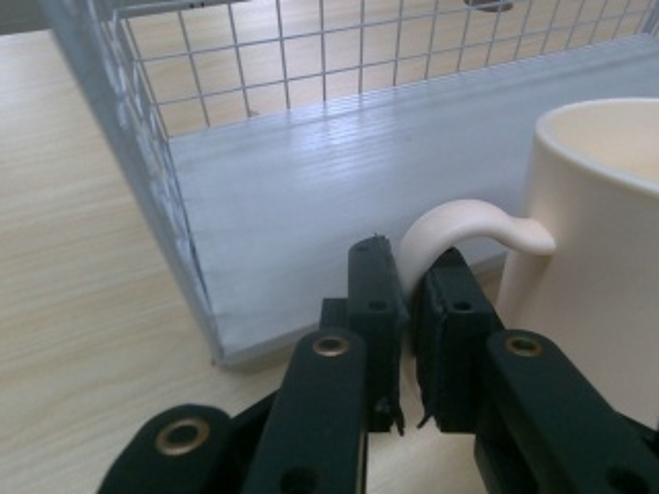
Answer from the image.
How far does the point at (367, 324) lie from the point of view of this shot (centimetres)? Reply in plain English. Somewhere near 8.0 cm.
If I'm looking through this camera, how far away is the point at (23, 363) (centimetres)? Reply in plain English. The camera is 19.5 cm from the point at (23, 363).
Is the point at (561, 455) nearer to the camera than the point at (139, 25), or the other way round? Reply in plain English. The point at (561, 455) is closer to the camera.
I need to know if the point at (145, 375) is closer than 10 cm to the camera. no
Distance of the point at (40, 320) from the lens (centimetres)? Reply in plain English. 20.8 cm or so.
